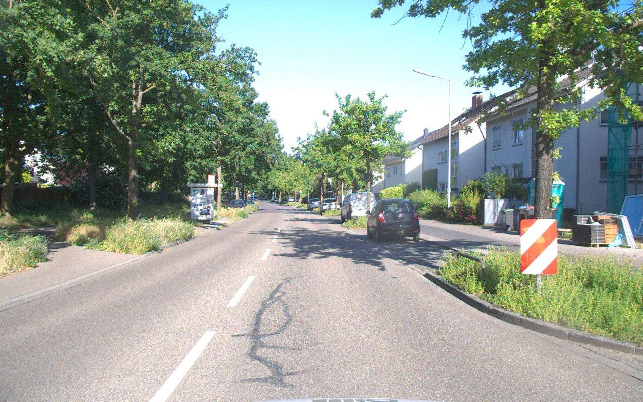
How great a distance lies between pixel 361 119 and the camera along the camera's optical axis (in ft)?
101

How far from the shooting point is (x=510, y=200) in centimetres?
2804

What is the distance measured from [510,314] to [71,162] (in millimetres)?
41417

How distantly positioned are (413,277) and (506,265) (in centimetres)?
207

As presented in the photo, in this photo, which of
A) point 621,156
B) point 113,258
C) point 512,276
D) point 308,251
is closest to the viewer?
point 512,276

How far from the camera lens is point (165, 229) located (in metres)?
19.1

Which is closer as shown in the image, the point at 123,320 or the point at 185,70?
the point at 123,320

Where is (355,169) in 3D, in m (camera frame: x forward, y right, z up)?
(52.50, 2.81, 2.64)

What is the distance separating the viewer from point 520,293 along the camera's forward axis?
7.53 meters

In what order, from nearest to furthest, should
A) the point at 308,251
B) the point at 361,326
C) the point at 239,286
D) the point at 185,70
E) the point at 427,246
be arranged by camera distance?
1. the point at 361,326
2. the point at 239,286
3. the point at 308,251
4. the point at 427,246
5. the point at 185,70

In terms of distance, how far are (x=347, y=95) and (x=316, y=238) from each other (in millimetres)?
12003

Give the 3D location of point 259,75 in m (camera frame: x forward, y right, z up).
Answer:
(20.99, -2.62, 4.54)

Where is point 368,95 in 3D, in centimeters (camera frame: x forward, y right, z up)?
(2948, 228, 531)

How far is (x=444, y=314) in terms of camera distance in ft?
24.3

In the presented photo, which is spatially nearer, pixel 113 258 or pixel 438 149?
pixel 113 258

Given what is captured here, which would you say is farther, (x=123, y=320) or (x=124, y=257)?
(x=124, y=257)

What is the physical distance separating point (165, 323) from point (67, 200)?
43.2 meters

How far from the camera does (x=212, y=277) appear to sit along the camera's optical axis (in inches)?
420

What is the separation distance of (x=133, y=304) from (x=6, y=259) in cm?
538

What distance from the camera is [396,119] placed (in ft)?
98.6

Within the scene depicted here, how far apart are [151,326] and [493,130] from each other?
37.2 m

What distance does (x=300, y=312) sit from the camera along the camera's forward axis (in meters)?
7.36

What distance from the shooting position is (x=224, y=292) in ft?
29.1
